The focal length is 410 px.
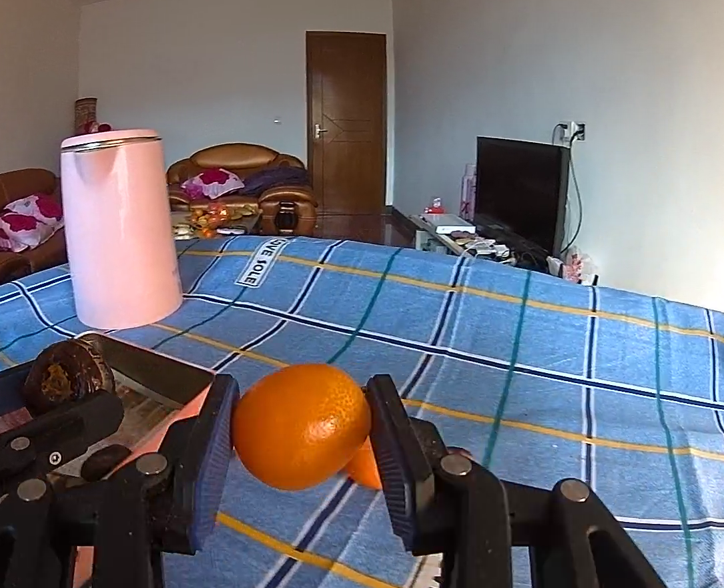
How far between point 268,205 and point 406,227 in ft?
4.82

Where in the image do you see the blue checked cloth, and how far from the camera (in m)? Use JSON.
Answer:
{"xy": [528, 421], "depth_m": 0.293}

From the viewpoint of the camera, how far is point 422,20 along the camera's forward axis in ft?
9.98

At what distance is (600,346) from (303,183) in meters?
3.50

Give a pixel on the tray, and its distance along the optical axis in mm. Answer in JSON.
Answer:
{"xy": [160, 374], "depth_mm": 285}

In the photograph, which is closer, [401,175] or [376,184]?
[401,175]

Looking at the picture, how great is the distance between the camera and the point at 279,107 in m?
3.96

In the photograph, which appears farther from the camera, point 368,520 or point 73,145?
point 73,145

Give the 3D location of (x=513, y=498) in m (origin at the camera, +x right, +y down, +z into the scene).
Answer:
(0.032, 0.041, 0.072)

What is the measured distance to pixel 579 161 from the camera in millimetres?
1510

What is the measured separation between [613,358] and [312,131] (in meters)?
4.31

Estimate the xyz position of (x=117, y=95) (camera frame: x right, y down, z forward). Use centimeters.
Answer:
(-257.0, -216.2, 347.5)

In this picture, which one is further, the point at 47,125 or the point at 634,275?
the point at 47,125

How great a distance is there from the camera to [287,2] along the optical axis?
3.53 metres

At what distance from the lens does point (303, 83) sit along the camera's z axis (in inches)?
155.09

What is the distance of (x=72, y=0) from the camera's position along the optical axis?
108.93 inches

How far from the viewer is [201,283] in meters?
0.50

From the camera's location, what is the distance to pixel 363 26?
12.566ft

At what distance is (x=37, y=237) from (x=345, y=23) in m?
3.71
